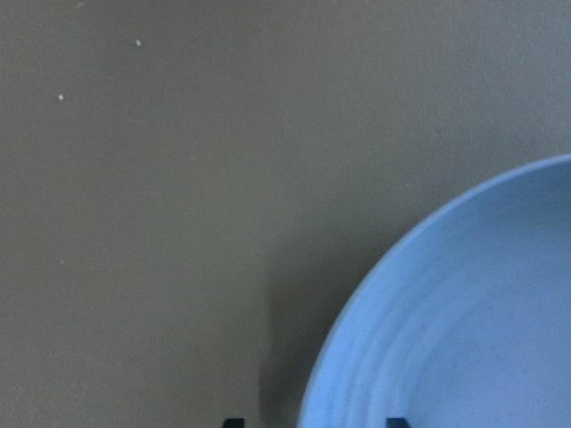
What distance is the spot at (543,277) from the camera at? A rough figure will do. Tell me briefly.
17 centimetres, roughly.
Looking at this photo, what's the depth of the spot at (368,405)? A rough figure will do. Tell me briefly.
I'd estimate 16 centimetres.
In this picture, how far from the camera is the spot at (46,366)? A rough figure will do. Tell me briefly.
Roughly 16 centimetres from the viewpoint.
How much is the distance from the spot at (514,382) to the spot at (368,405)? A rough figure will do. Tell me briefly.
roughly 6 centimetres
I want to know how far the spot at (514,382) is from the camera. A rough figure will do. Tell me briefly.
I'd say 17 centimetres.
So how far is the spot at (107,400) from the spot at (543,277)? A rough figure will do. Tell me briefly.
Straight line: 18 centimetres.
